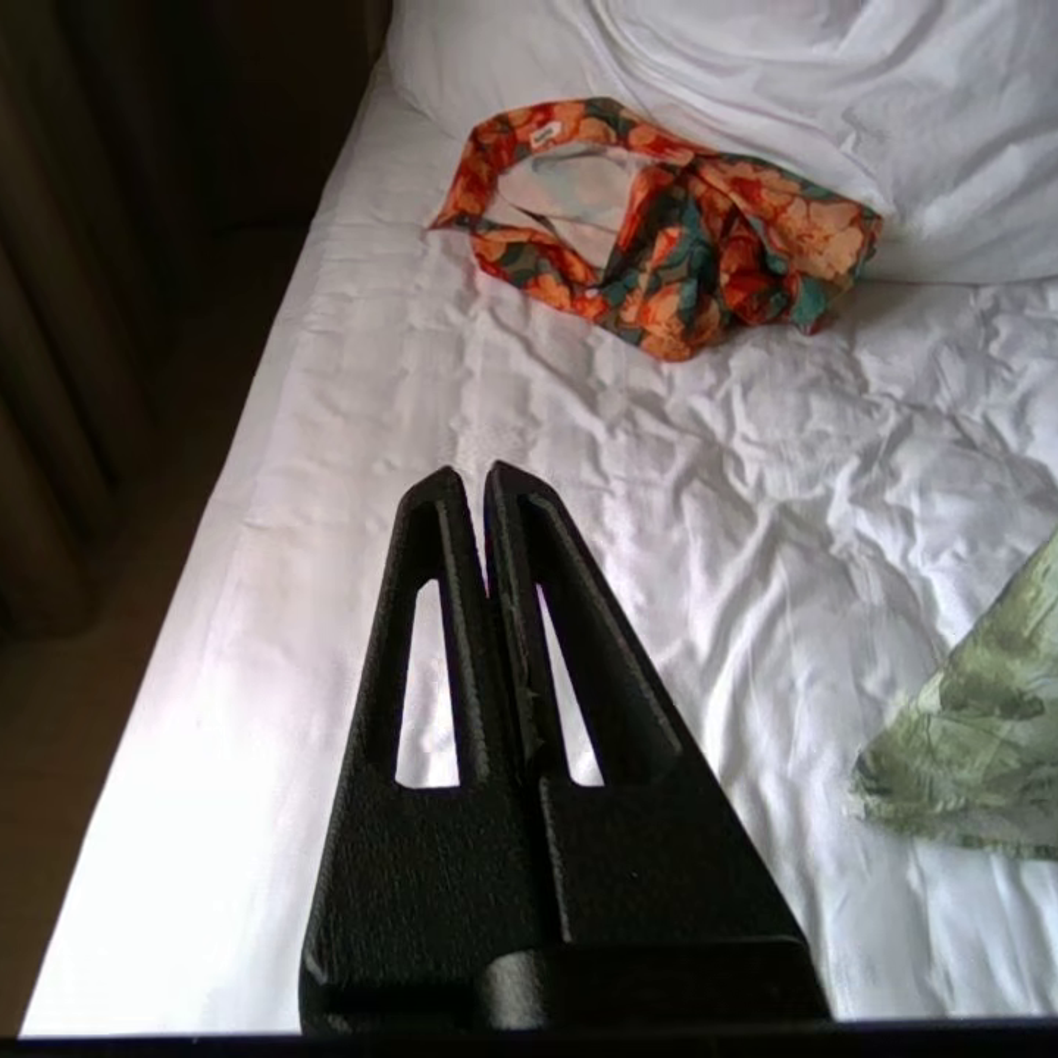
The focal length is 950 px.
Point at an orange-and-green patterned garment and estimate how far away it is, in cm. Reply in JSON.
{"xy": [726, 244], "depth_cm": 88.1}
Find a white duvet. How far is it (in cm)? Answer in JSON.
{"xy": [819, 482], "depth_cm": 79.9}
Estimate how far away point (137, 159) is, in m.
1.76
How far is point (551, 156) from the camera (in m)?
1.02
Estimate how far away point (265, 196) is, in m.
2.10
